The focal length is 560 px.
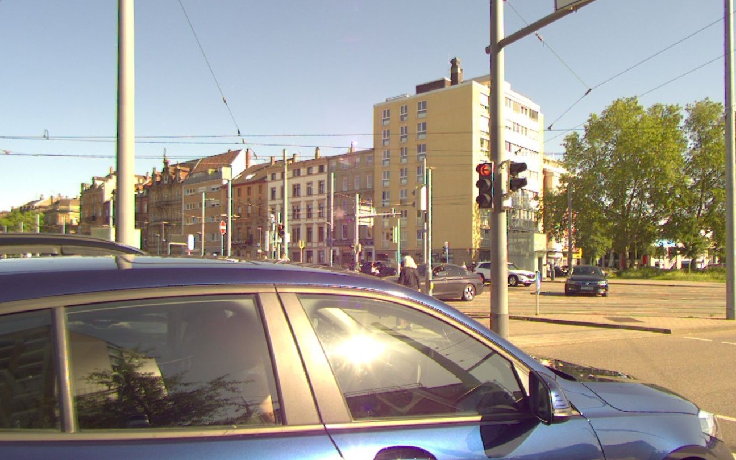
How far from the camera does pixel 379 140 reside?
7799cm

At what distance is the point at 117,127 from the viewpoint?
8357 millimetres

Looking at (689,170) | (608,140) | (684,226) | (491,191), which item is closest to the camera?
(491,191)

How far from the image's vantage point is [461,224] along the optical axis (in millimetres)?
68753

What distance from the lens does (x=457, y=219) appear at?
69060 millimetres

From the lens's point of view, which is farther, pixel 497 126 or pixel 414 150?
pixel 414 150

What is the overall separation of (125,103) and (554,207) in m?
63.9

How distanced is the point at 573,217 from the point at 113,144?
62294 millimetres

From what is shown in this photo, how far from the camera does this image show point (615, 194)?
62344 millimetres

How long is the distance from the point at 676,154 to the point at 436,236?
2762 cm

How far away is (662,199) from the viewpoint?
6189 cm

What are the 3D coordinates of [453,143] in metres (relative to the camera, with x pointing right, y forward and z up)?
(10.55, 69.94, 10.23)

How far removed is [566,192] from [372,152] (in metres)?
27.3

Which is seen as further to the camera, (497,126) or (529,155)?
(529,155)

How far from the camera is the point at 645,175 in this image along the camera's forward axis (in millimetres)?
61244

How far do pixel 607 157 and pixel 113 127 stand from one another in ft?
214

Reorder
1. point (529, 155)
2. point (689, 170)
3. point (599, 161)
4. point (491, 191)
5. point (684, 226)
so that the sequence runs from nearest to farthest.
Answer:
1. point (491, 191)
2. point (684, 226)
3. point (689, 170)
4. point (599, 161)
5. point (529, 155)

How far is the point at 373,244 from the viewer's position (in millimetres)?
77630

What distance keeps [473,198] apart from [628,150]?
56062 millimetres

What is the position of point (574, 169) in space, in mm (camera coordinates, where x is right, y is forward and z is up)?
(25491, 69939, 7049)

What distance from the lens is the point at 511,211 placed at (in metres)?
73.8

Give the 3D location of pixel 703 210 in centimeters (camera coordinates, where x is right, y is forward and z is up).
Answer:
(3877, 6588, 214)

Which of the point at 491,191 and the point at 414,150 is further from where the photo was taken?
the point at 414,150
